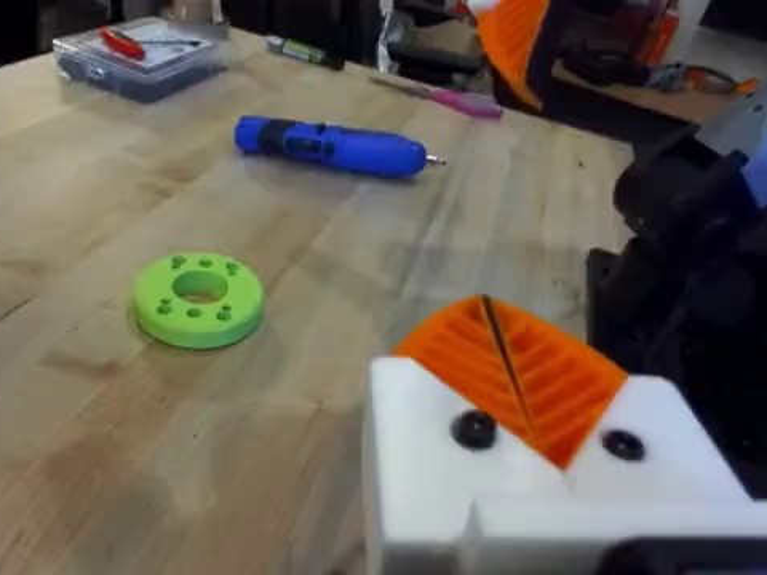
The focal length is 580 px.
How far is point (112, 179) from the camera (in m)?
0.534
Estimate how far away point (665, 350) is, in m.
0.466
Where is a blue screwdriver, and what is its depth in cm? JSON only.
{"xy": [331, 149], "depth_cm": 60.9}
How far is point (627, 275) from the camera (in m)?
0.450
